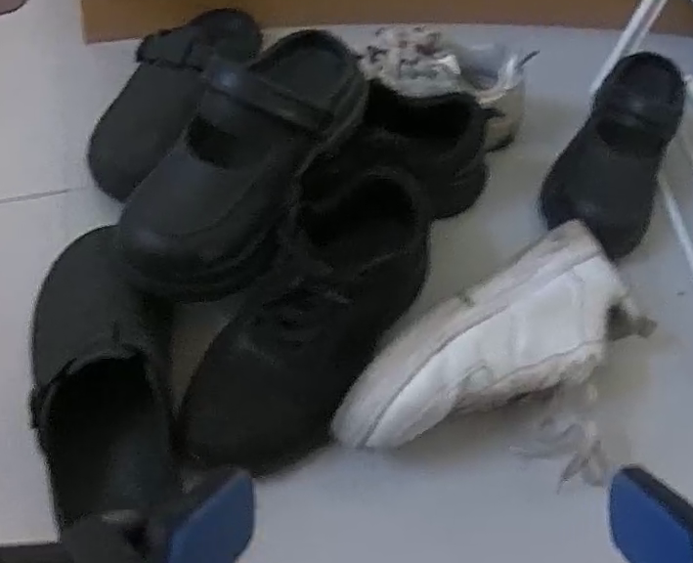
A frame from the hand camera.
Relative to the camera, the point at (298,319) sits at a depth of 512mm.
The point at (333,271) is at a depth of 504mm.
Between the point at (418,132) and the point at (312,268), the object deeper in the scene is the point at (418,132).
